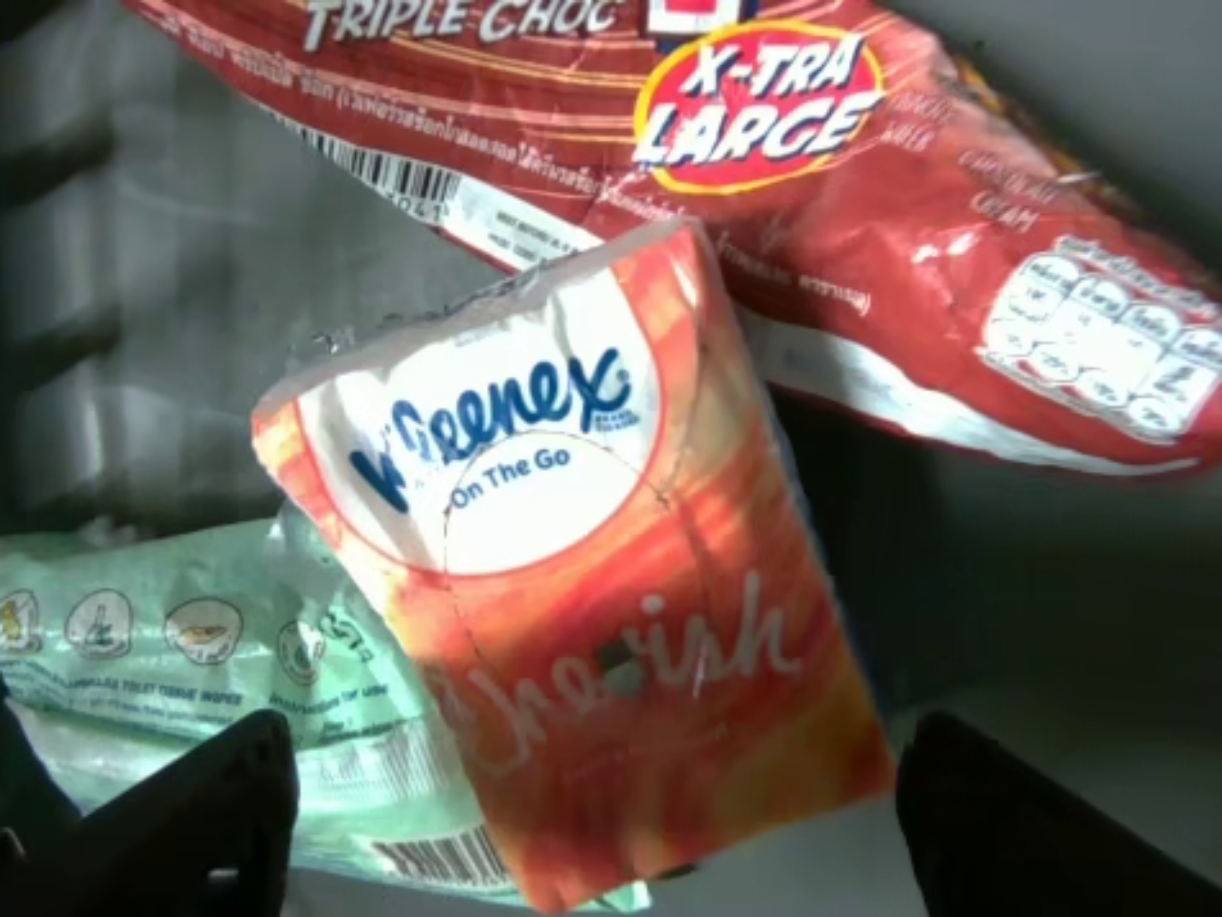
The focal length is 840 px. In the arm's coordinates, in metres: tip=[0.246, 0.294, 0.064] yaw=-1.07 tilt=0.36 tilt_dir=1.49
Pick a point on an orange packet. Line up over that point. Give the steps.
Orange packet: at (522, 458)
Where the gripper would land: (586, 759)
Error right in the picture ≈ -0.006 m
Error up in the picture ≈ 0.036 m
Picture right, in the arm's axes = (cos(yaw), sin(yaw)) = (cos(-1.07), sin(-1.07)) = (0.480, -0.877)
Picture up, in the arm's axes = (-sin(yaw), cos(yaw)) = (0.877, 0.480)
Move = error right · picture right + error up · picture up = -0.006 · (0.480, -0.877) + 0.036 · (0.877, 0.480) = (0.029, 0.023) m
Target = tip + move = (0.246, 0.294) + (0.029, 0.023) = (0.275, 0.317) m
Length of the move = √(0.029² + 0.023²) = 0.037 m
Lined up before moving (within 0.02 m)? 0.037 ≥ 0.02, so no
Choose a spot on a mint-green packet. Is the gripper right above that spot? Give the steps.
Mint-green packet: at (186, 630)
Where the gripper would land: (586, 759)
Error right in the picture ≈ -0.076 m
Error up in the picture ≈ -0.005 m, after correcting for the viewing angle (in raw pixels, the point is above the landing spot)
Picture right, in the arm's axes = (cos(yaw), sin(yaw)) = (cos(-1.07), sin(-1.07)) = (0.480, -0.877)
Picture up, in the arm's axes = (-sin(yaw), cos(yaw)) = (0.877, 0.480)
Move = error right · picture right + error up · picture up = -0.076 · (0.480, -0.877) + (-0.005) · (0.877, 0.480) = (-0.041, 0.064) m
Target = tip + move = (0.246, 0.294) + (-0.041, 0.064) = (0.205, 0.358) m
Length of the move = √((-0.041)² + 0.064²) = 0.076 m
Lined up (within 0.02 m)? 0.076 ≥ 0.02, so no
